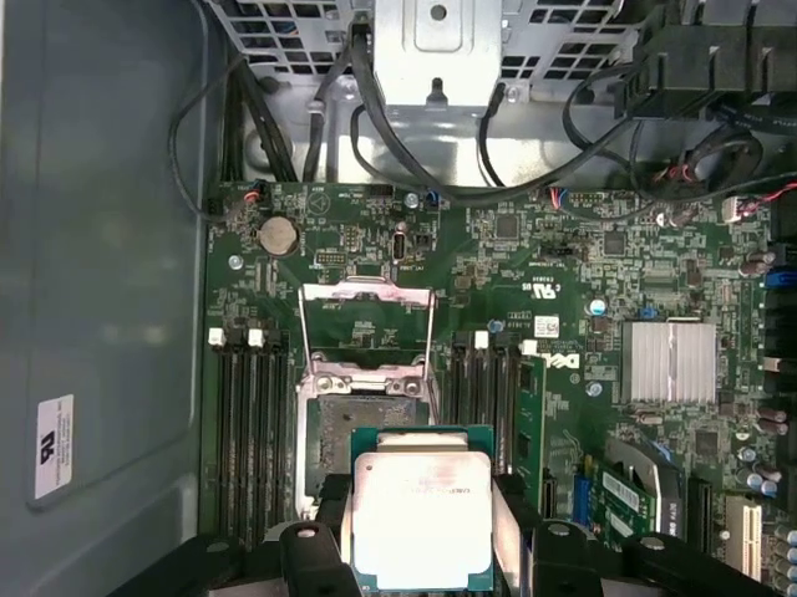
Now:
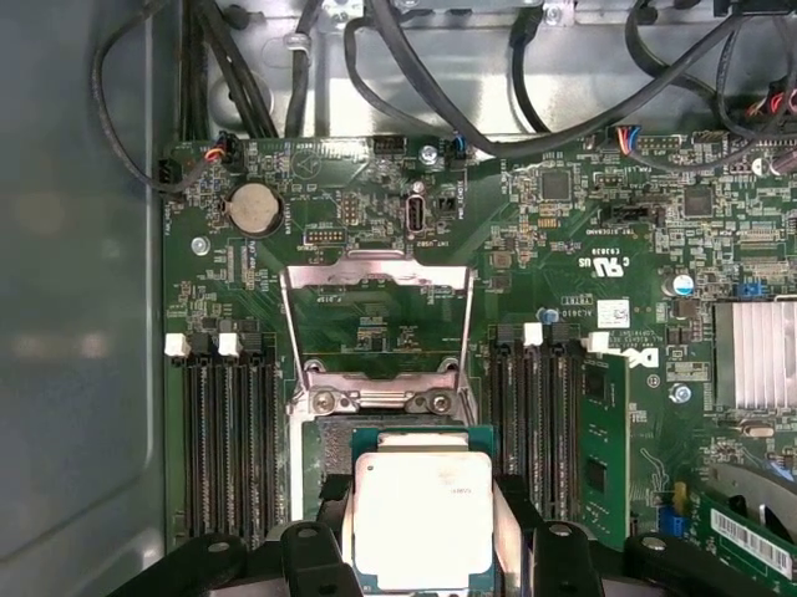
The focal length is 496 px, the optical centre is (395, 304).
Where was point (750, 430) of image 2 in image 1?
[645, 419]
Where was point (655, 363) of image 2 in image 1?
[576, 365]
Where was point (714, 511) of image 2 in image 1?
[605, 473]
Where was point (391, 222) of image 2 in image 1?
[381, 250]
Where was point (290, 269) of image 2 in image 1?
[305, 286]
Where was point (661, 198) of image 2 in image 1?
[587, 240]
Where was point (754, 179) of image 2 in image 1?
[657, 229]
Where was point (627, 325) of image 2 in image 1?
[556, 335]
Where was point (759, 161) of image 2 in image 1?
[661, 215]
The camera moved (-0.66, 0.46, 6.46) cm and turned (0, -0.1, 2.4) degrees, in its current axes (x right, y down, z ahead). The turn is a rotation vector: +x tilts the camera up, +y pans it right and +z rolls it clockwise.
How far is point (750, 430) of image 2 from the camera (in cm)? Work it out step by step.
Same point in image 1: (645, 419)
Lens distortion: small
Corrected for the turn = (645, 419) rotated by (0, 0.1, -2.4) degrees = (651, 409)
Parallax in x = 651 − 750 = -99 px
Pixels from centre = 651 − 395 = 256 px
Depth = (focal length × move right − pixels from centre × move ahead) ÷ parallax = (496 × (-0.66) − 256 × 6.46) ÷ (-99) = (-327.36 − 1653.76) ÷ (-99) = -1981.12 ÷ (-99) = 20.0 cm
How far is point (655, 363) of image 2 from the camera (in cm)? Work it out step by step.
Same point in image 1: (576, 365)
Lens distortion: small
Corrected for the turn = (576, 365) rotated by (0, 0.1, -2.4) degrees = (579, 357)
Parallax in x = 579 − 655 = -76 px
Pixels from centre = 579 − 395 = 184 px
Depth = (focal length × move right − pixels from centre × move ahead) ÷ parallax = (496 × (-0.66) − 184 × 6.46) ÷ (-76) = (-327.36 − 1188.64) ÷ (-76) = -1516 ÷ (-76) = 19.9 cm
